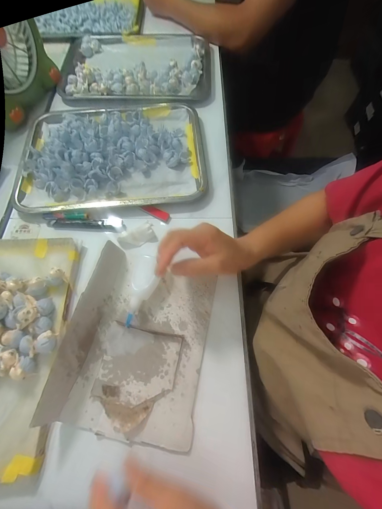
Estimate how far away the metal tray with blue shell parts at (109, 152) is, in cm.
44.5
